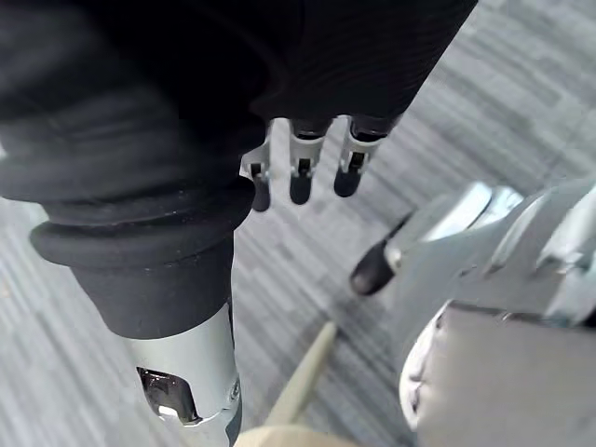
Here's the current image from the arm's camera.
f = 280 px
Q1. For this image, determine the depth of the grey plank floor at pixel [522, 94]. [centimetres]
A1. 53.6 cm

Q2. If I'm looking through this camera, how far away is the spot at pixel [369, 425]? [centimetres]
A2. 58.3 cm

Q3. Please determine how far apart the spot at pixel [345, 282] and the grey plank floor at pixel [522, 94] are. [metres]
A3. 0.504 m

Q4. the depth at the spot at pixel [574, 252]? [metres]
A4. 0.097 m

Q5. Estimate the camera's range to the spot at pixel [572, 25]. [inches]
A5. 20.1 in

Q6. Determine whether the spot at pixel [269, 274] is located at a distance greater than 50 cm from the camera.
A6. yep

